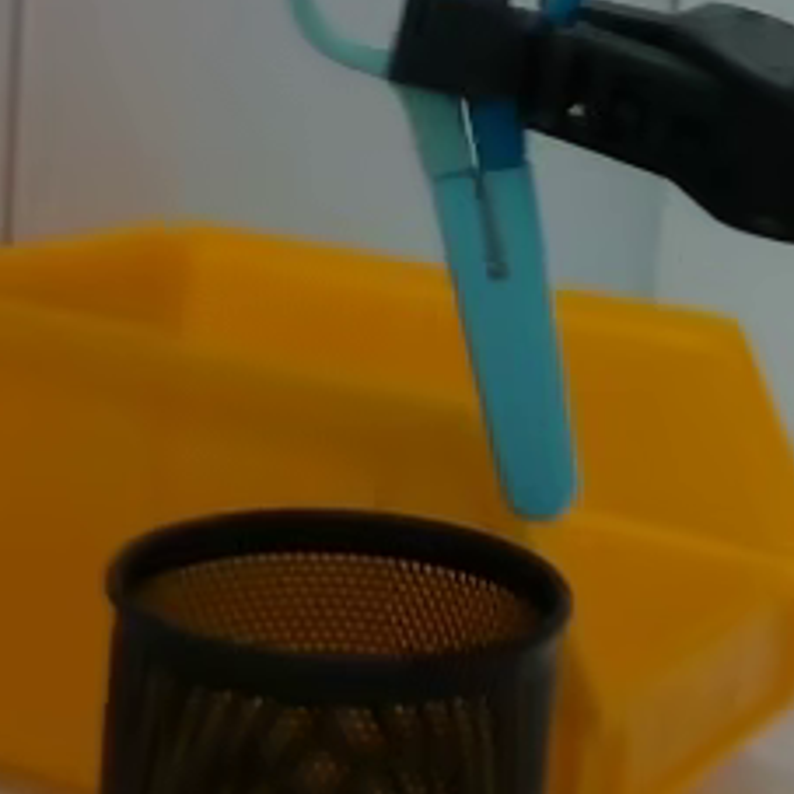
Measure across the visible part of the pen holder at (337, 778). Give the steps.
Real span ≈ 7.5 cm
Edges: (103, 767), (543, 791)
Span in the image = √((543 - 103)² + (791 - 767)²) = 441 px
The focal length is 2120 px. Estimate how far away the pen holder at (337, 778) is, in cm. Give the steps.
Distance from the camera = focal length × real span / span in the image = 2120 × 7.5 / 441 = 36.1 cm
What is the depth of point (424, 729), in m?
0.35
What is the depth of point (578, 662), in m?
0.44
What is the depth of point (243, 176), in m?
0.67
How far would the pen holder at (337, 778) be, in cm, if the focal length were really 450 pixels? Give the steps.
Distance from the camera = focal length × real span / span in the image = 450 × 7.5 / 441 = 7.7 cm
